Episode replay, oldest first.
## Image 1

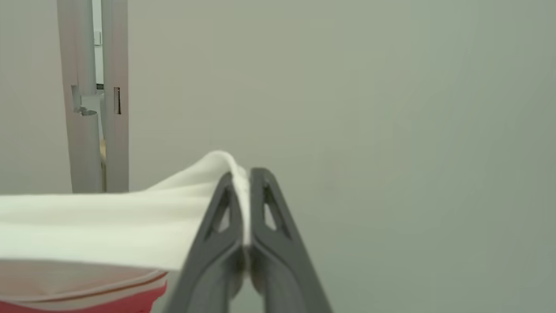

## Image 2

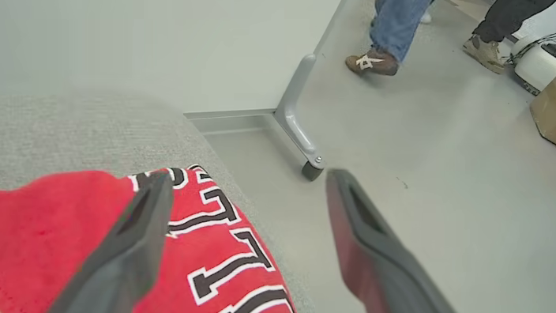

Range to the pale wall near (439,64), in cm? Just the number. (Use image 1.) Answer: 53.0
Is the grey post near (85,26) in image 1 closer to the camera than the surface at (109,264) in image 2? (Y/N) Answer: N.
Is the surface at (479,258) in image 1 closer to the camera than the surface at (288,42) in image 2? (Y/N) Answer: Y.
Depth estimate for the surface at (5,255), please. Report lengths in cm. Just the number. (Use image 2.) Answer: 12.6
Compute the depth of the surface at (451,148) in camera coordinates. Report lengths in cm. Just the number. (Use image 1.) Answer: 57.0
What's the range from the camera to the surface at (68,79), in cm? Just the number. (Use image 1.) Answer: 46.2
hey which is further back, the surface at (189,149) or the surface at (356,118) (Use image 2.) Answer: surface at (356,118)
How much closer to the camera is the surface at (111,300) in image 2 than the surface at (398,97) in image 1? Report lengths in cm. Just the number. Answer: 46.7
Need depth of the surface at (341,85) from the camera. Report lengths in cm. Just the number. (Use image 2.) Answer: 140.1
